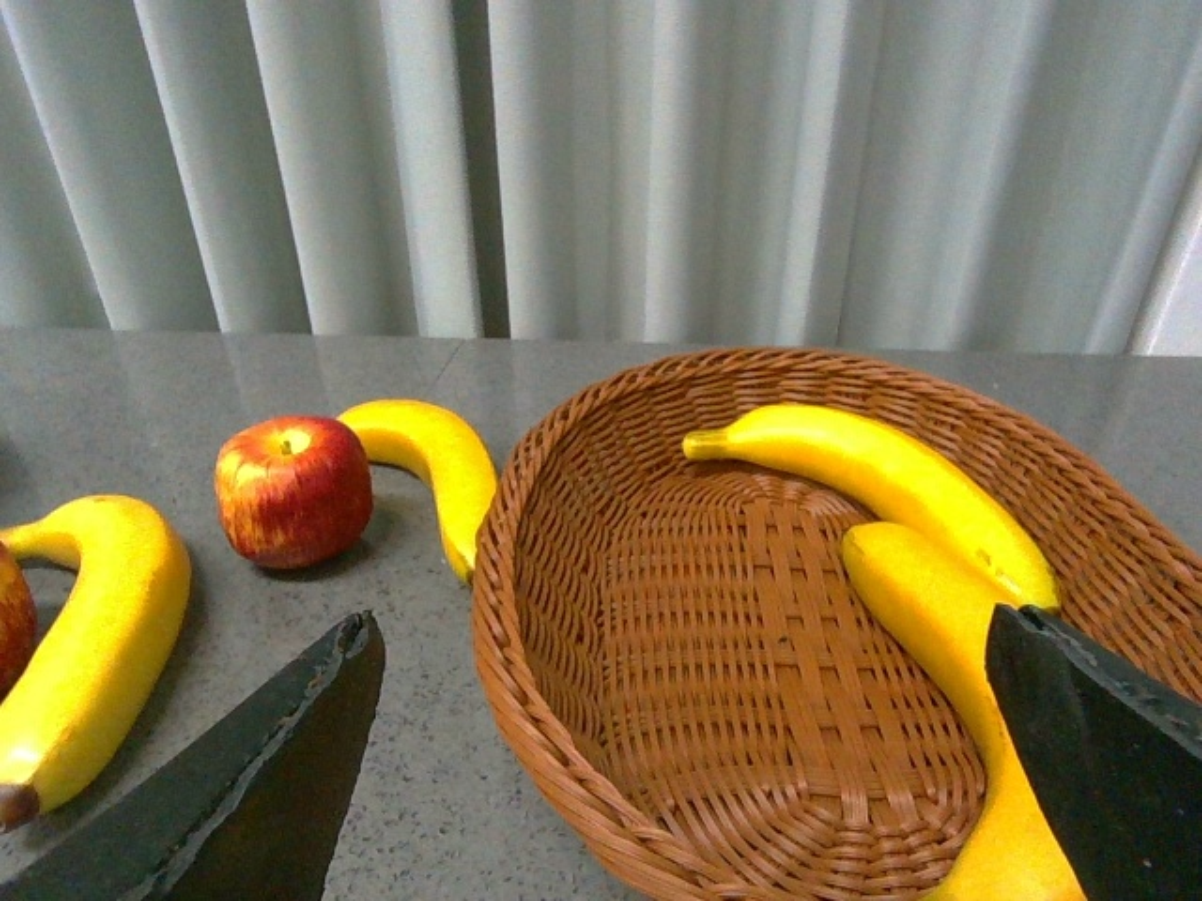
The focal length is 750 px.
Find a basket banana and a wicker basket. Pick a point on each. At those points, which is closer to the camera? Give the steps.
Basket banana: at (857, 455), depth ≈ 37.1 cm
Wicker basket: at (695, 686), depth ≈ 28.3 cm
Depths: 28.3 < 37.1
Closer to the camera: wicker basket
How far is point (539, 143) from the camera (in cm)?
56.8
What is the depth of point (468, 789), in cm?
25.9
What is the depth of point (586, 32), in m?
0.546
